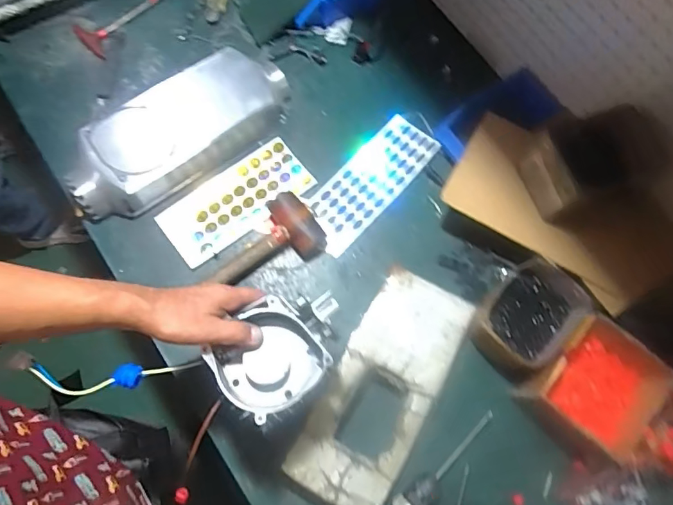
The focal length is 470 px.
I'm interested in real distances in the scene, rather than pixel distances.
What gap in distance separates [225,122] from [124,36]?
285 mm

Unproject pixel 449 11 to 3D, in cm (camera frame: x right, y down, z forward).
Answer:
(20.5, -43.6, 85.9)

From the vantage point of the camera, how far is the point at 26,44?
822mm

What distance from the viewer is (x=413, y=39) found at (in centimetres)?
83.3

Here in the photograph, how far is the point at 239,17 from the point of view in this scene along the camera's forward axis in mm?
865

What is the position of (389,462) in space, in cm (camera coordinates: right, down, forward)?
(7.0, 27.8, 63.0)

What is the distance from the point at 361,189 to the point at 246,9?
39.7 centimetres

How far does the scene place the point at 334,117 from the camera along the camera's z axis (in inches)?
33.16

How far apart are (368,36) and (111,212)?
0.54 m

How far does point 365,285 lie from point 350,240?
7.9cm

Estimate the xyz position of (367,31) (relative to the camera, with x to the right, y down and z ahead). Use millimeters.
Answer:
(56, -400, 857)

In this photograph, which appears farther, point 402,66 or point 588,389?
point 402,66

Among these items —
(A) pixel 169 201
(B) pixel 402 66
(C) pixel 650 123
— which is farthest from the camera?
(B) pixel 402 66

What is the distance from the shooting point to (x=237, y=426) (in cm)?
64.8

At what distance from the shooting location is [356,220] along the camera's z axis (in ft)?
2.58

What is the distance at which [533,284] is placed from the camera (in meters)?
0.72

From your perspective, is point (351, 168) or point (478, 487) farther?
point (351, 168)

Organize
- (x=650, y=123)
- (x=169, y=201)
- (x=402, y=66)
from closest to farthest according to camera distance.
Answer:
(x=650, y=123) < (x=169, y=201) < (x=402, y=66)

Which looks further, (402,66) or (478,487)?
(402,66)

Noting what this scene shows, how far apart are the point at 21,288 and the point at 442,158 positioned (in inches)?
24.95

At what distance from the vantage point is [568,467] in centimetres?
68.8

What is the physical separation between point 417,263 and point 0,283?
1.817 ft

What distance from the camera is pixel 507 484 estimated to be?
68.0 centimetres
